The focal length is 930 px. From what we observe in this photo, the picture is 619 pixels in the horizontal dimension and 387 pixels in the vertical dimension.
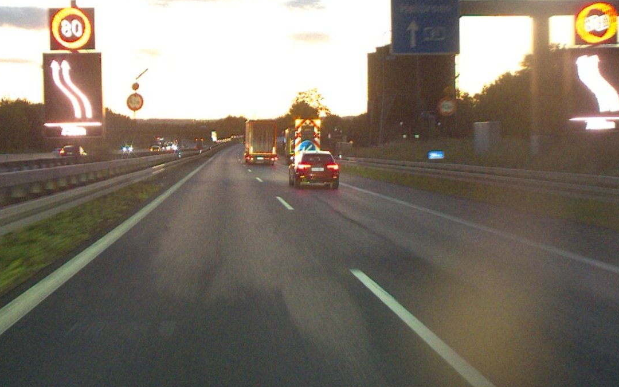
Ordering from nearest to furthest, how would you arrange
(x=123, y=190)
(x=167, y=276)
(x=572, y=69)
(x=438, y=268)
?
(x=167, y=276) → (x=438, y=268) → (x=123, y=190) → (x=572, y=69)

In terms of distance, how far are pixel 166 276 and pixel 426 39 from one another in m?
29.8

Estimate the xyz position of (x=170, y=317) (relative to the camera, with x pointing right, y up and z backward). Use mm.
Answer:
(-1269, -1076, -8458)

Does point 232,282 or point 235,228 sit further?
point 235,228

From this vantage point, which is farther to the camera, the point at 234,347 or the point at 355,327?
the point at 355,327

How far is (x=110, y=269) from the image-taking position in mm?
11822

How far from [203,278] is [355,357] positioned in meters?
4.36

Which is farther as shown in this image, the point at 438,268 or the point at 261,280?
the point at 438,268

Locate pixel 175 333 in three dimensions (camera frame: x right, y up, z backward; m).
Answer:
(-1.12, -1.12, -7.75)

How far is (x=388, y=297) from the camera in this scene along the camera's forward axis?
9902mm

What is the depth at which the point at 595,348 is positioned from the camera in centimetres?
747

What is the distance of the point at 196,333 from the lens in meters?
7.80

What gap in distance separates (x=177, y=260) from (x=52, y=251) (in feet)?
6.40

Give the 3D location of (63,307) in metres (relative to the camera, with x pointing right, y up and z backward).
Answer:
(-2.38, -1.05, -8.89)

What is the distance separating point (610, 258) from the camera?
1409 cm

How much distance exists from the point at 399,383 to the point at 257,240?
980cm

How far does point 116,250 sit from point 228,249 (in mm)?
1746

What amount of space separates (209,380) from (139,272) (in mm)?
5462

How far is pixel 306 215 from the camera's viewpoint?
859 inches

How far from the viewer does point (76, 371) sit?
638 cm

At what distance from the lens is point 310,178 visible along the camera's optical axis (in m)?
35.5

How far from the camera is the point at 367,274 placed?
38.4ft

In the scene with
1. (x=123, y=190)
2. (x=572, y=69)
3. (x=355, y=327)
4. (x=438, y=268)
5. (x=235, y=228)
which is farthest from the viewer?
(x=572, y=69)
